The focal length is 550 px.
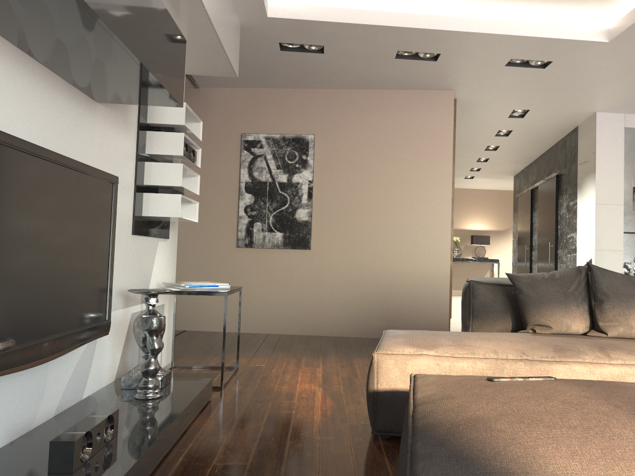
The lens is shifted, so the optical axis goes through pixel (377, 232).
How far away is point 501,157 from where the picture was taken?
29.1 ft

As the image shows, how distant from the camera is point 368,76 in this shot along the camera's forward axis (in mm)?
5148

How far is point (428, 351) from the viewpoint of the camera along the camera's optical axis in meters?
2.35

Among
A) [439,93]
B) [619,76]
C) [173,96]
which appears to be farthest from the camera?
[439,93]

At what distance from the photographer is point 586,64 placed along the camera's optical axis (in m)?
4.67

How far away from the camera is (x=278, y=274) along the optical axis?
18.0 feet

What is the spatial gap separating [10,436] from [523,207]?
8.72 m

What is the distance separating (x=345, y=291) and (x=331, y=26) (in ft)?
8.32

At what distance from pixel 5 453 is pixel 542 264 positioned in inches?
288

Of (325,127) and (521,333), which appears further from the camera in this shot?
(325,127)

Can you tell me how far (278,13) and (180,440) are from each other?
296cm

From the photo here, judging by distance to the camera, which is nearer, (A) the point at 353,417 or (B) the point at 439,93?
(A) the point at 353,417

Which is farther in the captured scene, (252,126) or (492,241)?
(492,241)

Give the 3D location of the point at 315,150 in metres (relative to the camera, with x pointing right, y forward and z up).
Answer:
(-0.62, 5.54, 0.83)

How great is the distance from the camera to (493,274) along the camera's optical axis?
12.7m

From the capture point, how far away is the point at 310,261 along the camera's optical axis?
5.49 m

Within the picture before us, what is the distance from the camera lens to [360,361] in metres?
4.14

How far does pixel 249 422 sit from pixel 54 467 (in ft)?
3.30

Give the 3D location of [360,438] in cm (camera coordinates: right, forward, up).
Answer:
(-7, 237, -89)

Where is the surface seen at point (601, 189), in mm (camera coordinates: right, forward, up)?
(2491, 6057, 473)

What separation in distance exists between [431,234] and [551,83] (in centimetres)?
183

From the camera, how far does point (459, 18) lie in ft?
13.4

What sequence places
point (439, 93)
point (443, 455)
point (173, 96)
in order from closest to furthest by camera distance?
1. point (443, 455)
2. point (173, 96)
3. point (439, 93)
